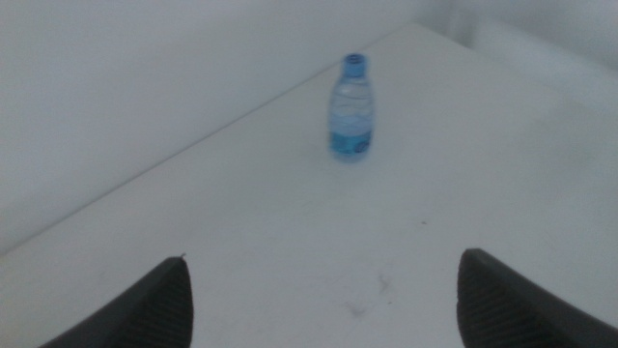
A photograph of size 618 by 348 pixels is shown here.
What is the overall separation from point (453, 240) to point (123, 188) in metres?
0.476

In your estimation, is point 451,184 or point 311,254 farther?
point 451,184

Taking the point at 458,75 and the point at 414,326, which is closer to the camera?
the point at 414,326

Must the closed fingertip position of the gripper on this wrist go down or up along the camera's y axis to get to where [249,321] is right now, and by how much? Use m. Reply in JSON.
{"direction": "down", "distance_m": 0.140}

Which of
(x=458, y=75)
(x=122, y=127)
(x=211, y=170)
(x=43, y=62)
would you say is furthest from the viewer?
(x=458, y=75)

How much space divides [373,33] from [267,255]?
49.5cm

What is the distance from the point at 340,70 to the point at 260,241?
1.262ft

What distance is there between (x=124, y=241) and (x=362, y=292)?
32.6 centimetres

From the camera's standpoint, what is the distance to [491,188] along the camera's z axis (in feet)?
2.007

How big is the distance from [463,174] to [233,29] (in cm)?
38.8

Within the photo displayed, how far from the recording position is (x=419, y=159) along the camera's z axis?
25.68 inches

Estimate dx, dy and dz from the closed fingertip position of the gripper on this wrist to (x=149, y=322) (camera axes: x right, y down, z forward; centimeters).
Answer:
(-3.8, 0.2, -2.8)

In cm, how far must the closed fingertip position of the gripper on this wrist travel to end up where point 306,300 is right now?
41.8

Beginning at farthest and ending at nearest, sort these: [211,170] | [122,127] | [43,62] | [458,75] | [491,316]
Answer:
[458,75], [211,170], [122,127], [43,62], [491,316]

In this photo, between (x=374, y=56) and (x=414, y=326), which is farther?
(x=374, y=56)

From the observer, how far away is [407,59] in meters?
0.817

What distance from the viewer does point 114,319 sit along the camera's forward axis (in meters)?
0.084

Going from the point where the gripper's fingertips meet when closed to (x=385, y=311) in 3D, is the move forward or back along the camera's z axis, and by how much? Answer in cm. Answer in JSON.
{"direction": "forward", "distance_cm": 38.6}

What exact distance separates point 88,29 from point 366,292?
0.438 m

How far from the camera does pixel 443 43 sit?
0.843 m

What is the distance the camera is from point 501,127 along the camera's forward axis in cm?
68.7

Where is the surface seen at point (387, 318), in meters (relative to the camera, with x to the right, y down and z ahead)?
(0.084, 0.162, 0.499)

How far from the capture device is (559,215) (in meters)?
0.578

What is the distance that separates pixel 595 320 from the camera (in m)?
0.081

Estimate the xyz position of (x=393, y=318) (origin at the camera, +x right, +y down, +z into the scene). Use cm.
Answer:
(9.1, 16.2, 49.9)

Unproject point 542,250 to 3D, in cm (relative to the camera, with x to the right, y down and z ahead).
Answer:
(28.3, 9.3, 54.5)

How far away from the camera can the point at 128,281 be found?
21.69 inches
